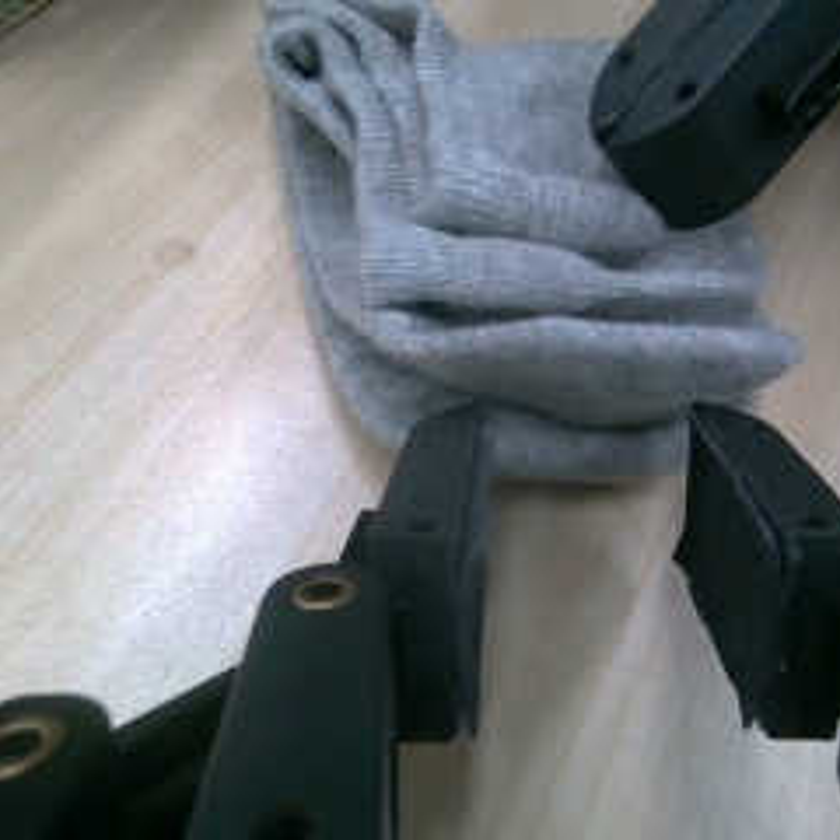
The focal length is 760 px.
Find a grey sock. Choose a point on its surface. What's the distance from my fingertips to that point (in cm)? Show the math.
Where the fingertips would meet: at (580, 470), depth ≈ 11.4 cm
Grey sock: at (526, 264), depth ≈ 9.8 cm
Forward = object depth − fingertip depth = 9.8 − 11.4 = -1.6 cm
Right of the fingertips ≈ -0.8 cm
Down from the fingertips ≈ -2.8 cm
Distance = √(forward² + right² + down²) = √((-1.6)² + (-0.8)² + (-2.8)²) = 3.3 cm
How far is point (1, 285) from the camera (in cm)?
11.5
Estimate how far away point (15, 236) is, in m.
0.119
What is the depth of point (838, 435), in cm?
14.0
